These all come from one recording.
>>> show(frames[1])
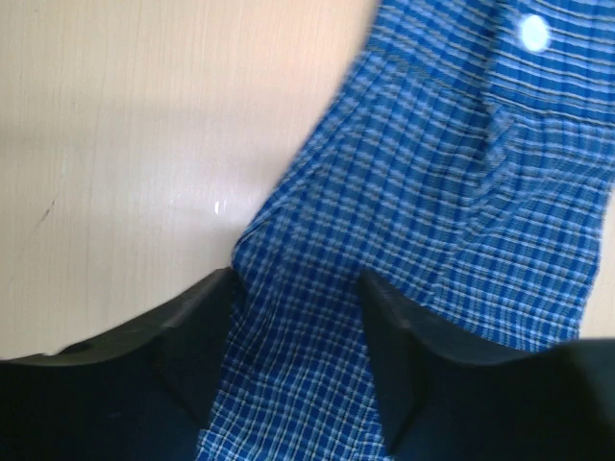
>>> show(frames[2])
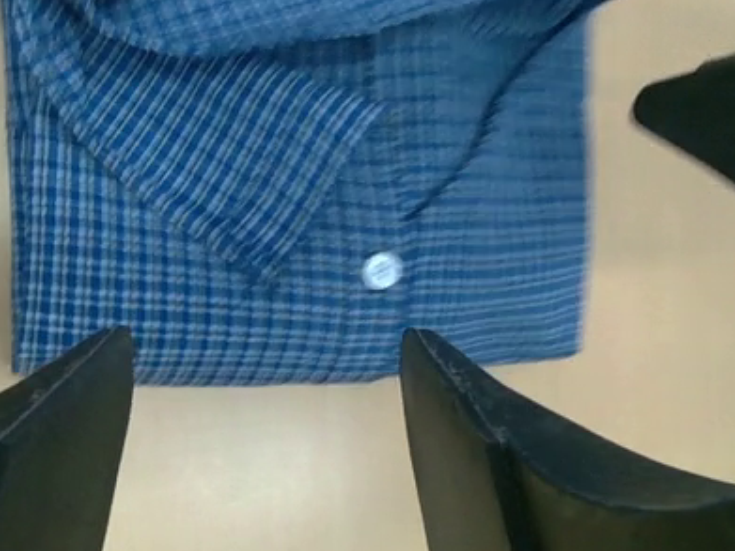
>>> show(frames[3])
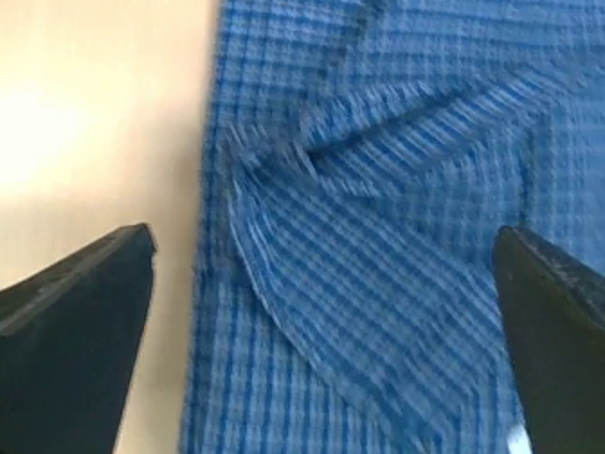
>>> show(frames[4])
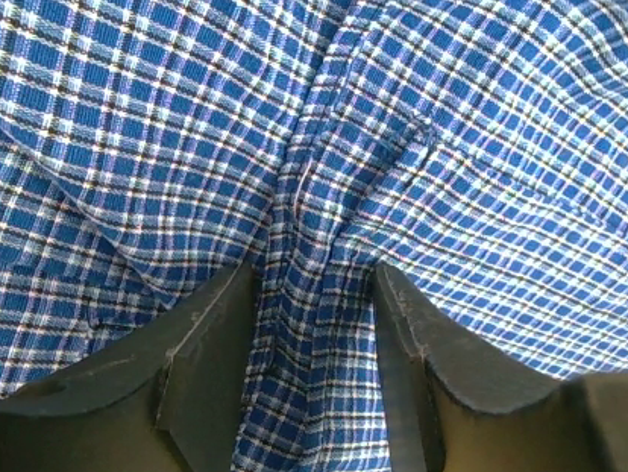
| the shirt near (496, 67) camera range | 5.6in. |
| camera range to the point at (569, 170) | 6.5in. |
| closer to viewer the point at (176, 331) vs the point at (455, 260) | The point at (176, 331). |
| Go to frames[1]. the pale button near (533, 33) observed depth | 5.2in. |
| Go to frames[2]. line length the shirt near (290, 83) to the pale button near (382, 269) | 2.8in. |
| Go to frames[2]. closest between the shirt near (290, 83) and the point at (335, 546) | The shirt near (290, 83). |
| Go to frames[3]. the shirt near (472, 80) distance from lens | 11.1in. |
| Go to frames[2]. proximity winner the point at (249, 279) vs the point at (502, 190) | The point at (249, 279). |
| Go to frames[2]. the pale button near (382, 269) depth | 10.3in. |
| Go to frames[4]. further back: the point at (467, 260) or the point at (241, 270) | The point at (467, 260). |
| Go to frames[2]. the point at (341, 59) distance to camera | 10.2in. |
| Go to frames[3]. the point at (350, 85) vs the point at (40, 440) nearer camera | The point at (40, 440). |
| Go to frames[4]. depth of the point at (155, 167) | 4.9in. |
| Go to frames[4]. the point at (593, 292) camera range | 6.8in. |
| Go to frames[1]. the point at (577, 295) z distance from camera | 5.7in. |
